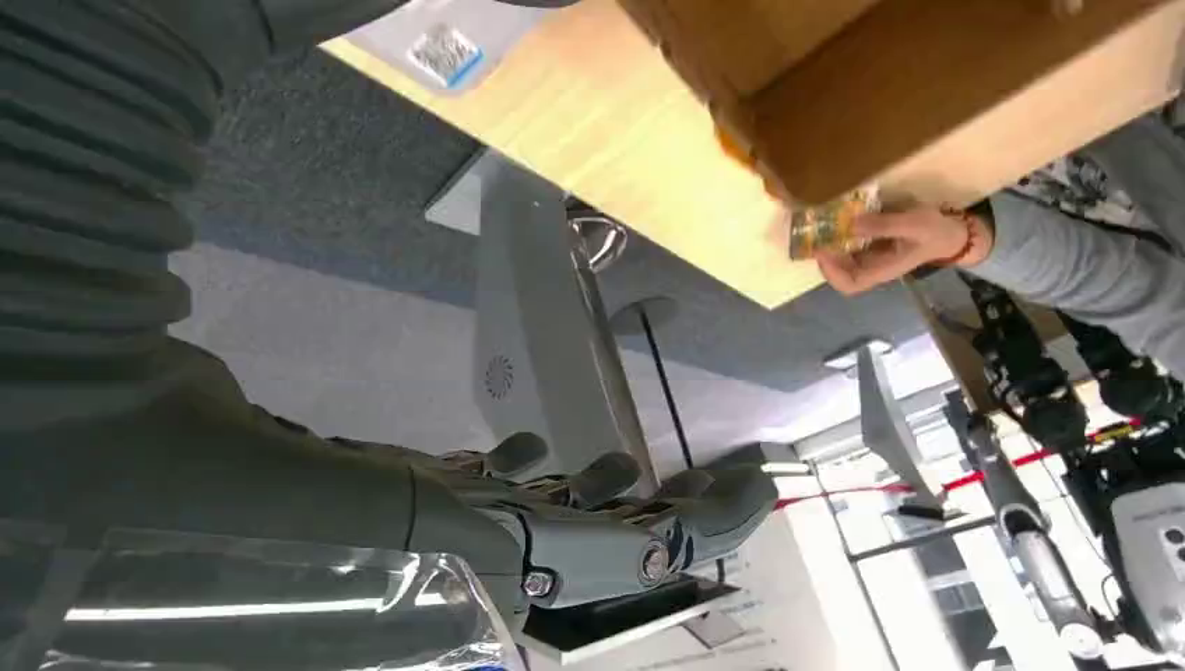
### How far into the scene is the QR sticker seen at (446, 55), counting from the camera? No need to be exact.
25 centimetres

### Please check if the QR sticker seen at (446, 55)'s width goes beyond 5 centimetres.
no

